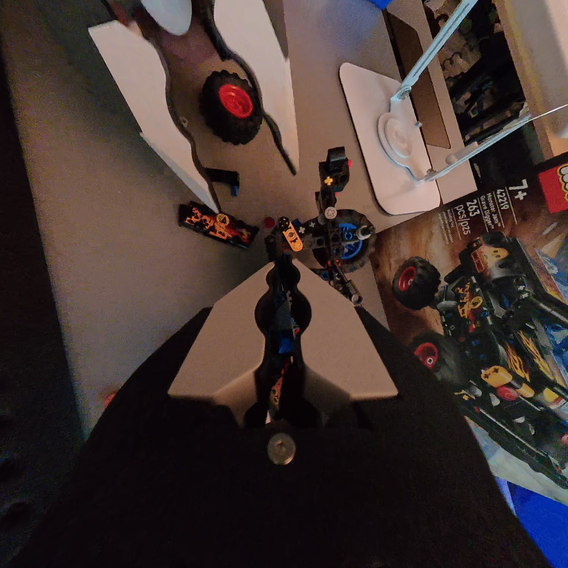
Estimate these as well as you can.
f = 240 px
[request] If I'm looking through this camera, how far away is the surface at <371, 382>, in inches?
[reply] Depth: 2.6 inches.
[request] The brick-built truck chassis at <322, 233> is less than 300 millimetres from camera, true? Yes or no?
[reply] yes
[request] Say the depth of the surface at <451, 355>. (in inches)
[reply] The depth is 9.3 inches.
